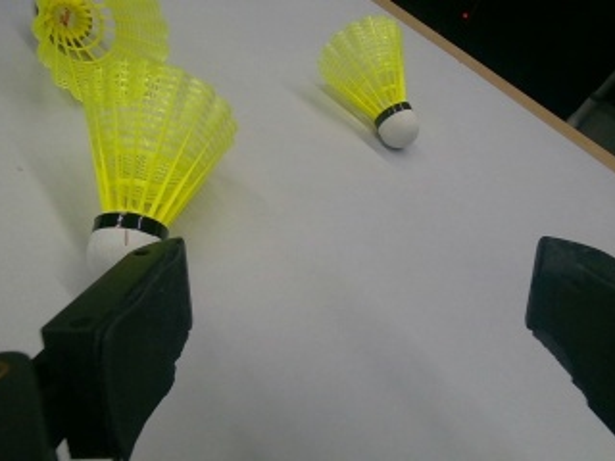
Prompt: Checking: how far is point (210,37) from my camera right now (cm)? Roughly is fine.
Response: 31 cm.

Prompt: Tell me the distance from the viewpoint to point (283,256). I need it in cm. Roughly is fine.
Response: 20 cm.

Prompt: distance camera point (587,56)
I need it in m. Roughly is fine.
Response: 1.43 m.

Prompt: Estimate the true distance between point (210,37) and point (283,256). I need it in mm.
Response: 201 mm.

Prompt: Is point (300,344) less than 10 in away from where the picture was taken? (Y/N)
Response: Y.

